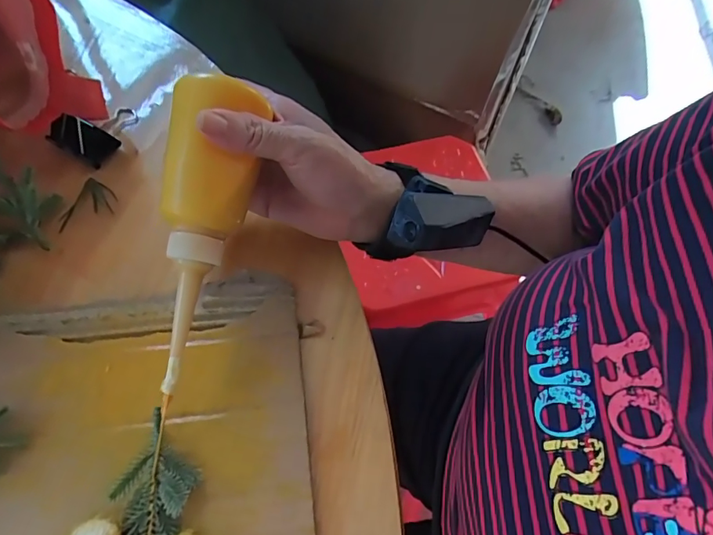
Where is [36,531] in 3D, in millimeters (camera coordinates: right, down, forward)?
(-156, 128, 219)

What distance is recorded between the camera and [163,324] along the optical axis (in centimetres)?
27.7

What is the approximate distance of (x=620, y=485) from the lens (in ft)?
0.68

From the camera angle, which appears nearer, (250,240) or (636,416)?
(636,416)

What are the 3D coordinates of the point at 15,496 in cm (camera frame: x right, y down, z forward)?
(-17.1, 11.5, 22.5)

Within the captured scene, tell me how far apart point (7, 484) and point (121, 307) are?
105 millimetres

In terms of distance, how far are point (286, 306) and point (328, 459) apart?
0.312 ft

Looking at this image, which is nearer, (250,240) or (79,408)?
(79,408)

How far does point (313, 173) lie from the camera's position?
261mm

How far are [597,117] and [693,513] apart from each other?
1637 mm

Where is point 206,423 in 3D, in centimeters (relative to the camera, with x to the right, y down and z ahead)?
(-8.4, 8.8, 25.2)

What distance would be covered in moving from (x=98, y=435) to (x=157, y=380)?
0.04 meters

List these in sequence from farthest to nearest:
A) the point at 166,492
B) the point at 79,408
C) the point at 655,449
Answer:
the point at 79,408, the point at 166,492, the point at 655,449

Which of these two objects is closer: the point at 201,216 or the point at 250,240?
the point at 201,216

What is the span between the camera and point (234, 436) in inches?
9.85

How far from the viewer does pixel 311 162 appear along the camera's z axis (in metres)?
0.26

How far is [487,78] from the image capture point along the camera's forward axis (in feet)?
3.08

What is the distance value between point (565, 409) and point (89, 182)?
351mm

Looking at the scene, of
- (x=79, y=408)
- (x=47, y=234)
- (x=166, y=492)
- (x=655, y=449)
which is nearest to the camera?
(x=655, y=449)

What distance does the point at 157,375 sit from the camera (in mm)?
261

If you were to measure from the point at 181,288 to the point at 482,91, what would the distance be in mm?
912

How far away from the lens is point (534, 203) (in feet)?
1.11

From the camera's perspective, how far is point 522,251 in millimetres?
337
